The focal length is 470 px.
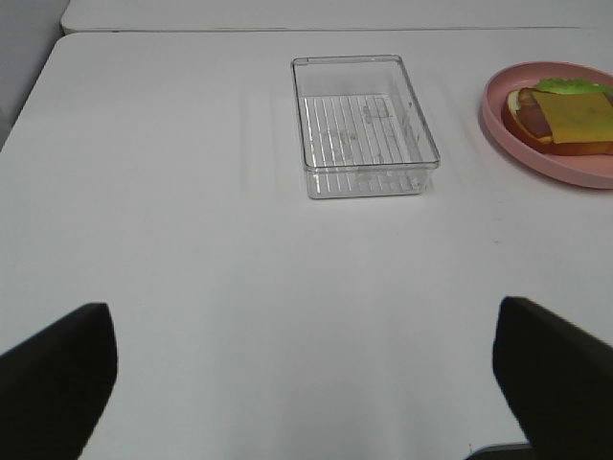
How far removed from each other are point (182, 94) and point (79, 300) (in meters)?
0.294

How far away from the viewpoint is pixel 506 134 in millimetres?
523

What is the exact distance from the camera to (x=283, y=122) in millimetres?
564

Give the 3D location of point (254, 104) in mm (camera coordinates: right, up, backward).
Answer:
(-62, 129, -584)

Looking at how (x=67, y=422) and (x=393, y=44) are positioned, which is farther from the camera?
(x=393, y=44)

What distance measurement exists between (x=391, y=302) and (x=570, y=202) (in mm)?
231

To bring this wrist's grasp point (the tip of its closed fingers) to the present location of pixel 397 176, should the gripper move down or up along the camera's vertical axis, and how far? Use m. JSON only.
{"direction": "up", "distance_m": 0.064}

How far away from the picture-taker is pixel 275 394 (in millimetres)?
353

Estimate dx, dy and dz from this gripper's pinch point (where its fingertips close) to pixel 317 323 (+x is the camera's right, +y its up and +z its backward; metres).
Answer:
(0.011, -0.063, -0.271)

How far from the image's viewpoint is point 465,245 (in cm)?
45.0

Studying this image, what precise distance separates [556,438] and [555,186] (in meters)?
0.465

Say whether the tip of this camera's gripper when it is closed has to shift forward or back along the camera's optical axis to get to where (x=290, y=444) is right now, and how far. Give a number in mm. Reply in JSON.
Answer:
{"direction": "forward", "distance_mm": 209}

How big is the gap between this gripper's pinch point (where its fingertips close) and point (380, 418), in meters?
0.258

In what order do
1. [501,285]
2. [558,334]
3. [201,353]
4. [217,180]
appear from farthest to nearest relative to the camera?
[217,180], [501,285], [201,353], [558,334]

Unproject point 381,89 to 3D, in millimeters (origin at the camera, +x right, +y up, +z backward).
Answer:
(98, 151, -601)

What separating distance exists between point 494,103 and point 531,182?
4.80 inches

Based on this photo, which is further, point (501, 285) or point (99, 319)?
point (501, 285)

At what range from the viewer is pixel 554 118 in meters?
0.528

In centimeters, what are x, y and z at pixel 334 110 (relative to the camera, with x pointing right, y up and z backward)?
(3.7, 12.1, -58.1)

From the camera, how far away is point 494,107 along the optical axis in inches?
22.55

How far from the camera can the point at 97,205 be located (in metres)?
0.472

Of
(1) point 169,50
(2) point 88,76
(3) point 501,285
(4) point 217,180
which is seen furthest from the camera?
(1) point 169,50

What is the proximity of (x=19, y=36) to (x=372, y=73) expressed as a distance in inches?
17.22

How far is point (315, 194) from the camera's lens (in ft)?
1.598

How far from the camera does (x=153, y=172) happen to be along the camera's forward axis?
50.3cm

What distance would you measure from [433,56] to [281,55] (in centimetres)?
21.3

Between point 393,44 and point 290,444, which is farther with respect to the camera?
point 393,44
